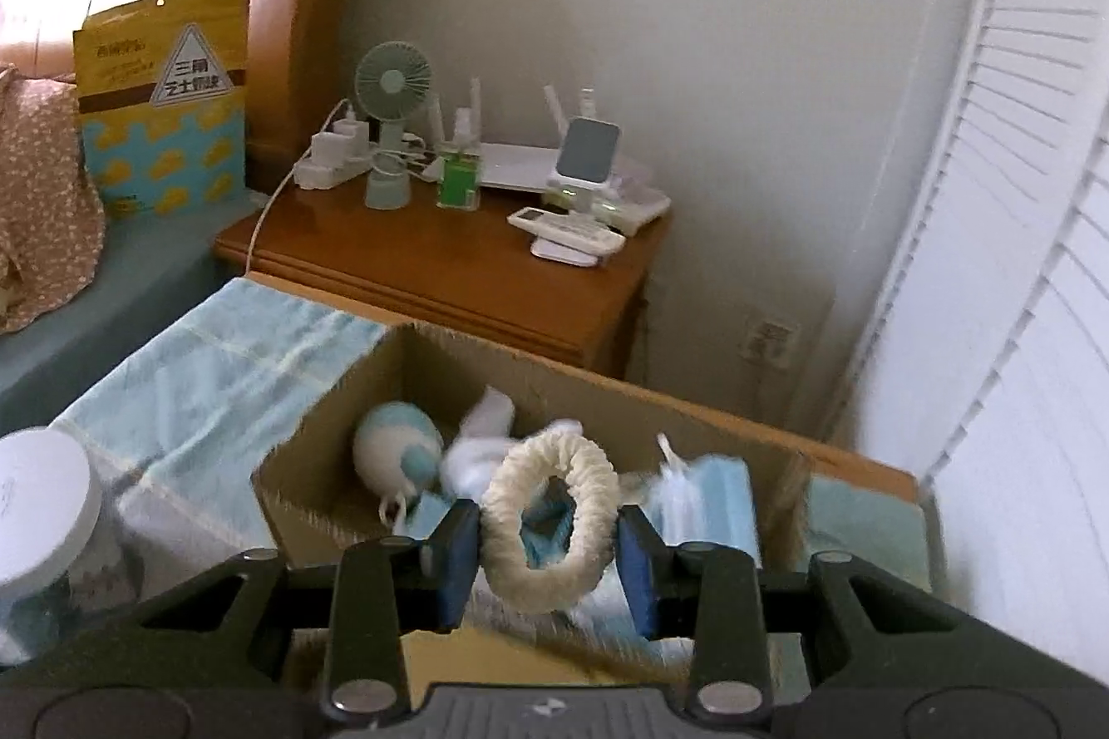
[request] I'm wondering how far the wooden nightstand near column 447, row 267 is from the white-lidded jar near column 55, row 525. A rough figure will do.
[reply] Approximately 50 centimetres.
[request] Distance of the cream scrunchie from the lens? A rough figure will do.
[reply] Approximately 14 centimetres.
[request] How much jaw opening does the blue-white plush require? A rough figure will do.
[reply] Approximately 5 centimetres.
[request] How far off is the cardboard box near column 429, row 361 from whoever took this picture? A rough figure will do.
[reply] Approximately 34 centimetres.
